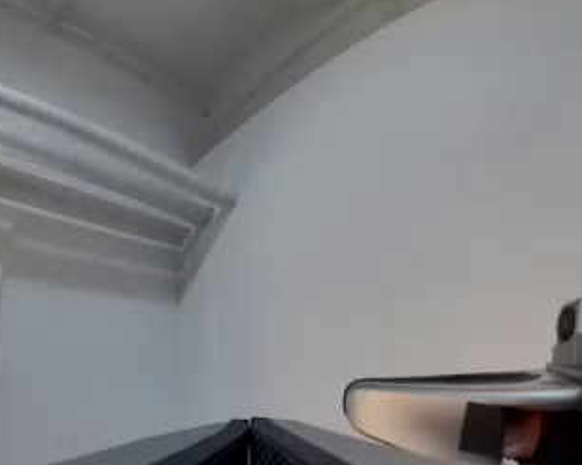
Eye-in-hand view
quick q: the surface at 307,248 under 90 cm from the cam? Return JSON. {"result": false}
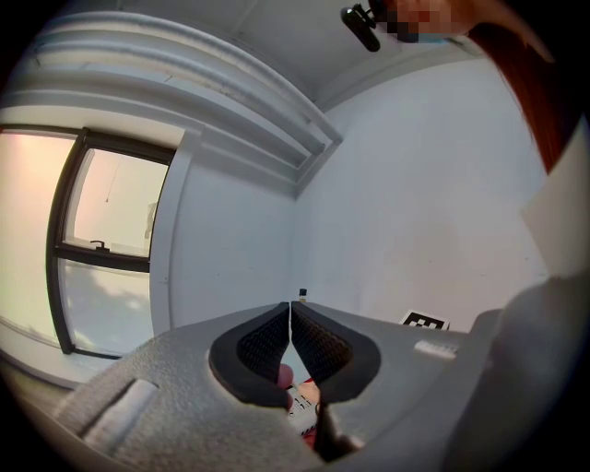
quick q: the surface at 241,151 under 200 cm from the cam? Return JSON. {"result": true}
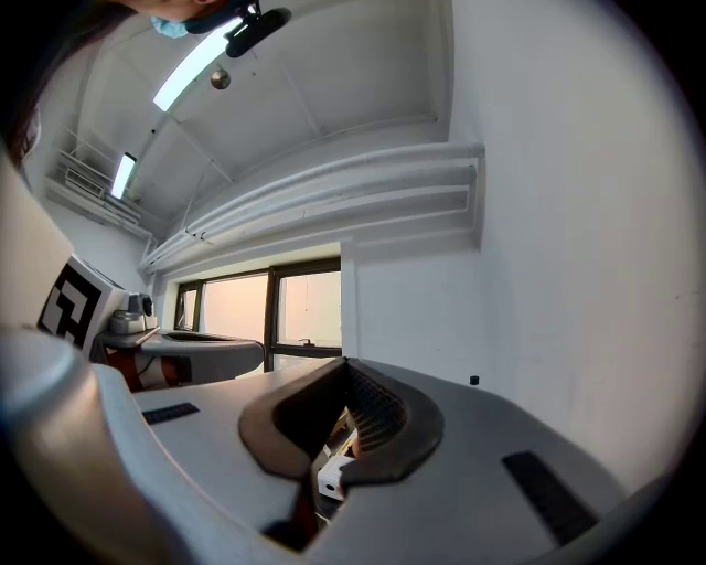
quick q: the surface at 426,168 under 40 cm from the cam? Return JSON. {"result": false}
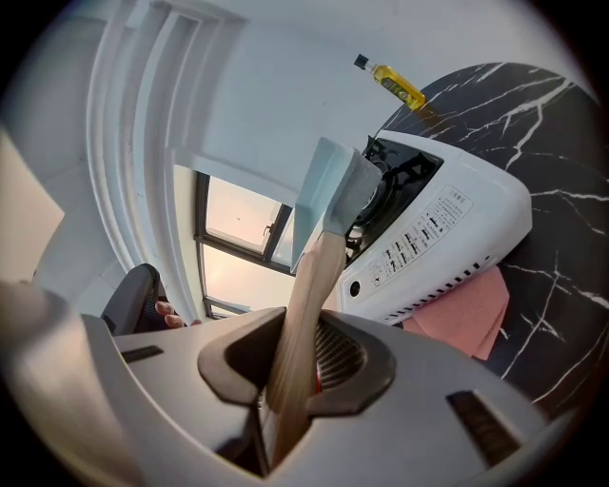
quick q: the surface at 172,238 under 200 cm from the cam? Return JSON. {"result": true}
